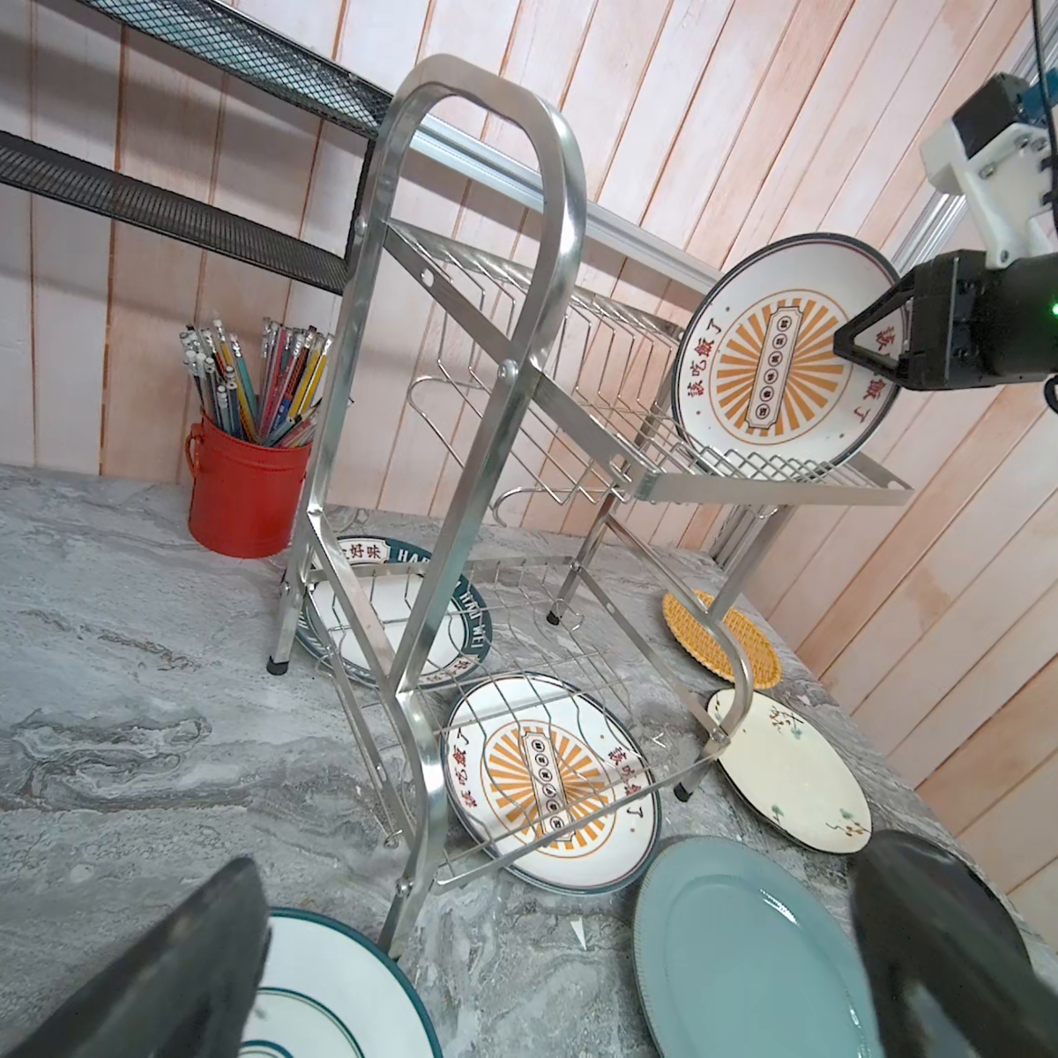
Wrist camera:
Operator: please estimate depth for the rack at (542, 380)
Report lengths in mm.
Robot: ~242 mm.
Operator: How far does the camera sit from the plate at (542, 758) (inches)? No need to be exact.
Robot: ~21 in.
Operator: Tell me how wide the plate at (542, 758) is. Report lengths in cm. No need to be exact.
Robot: ~19 cm.
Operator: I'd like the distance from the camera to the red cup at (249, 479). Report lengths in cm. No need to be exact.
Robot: ~52 cm.
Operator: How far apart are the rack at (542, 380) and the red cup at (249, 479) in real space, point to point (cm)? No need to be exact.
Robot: ~38 cm.
